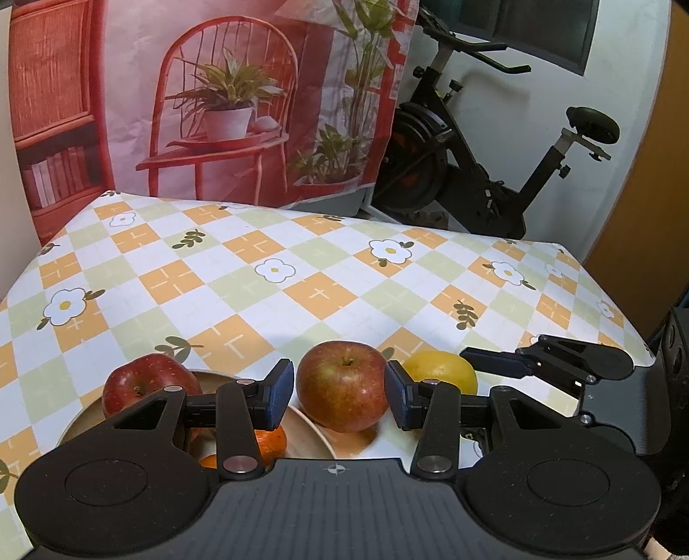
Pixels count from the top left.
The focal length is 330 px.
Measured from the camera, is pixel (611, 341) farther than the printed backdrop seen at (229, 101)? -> no
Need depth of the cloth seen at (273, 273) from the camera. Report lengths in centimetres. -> 34.5 centimetres
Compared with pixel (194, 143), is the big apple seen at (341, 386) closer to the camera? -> yes
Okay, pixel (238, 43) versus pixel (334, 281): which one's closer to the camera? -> pixel (334, 281)
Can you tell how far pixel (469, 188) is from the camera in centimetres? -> 119.1 centimetres
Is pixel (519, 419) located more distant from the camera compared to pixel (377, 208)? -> no
